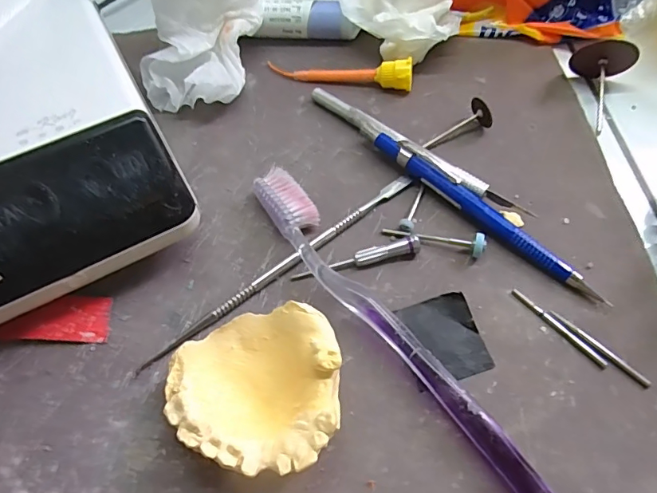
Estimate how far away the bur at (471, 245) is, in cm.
21.4
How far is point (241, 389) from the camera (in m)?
0.16
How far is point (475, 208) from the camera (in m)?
0.21
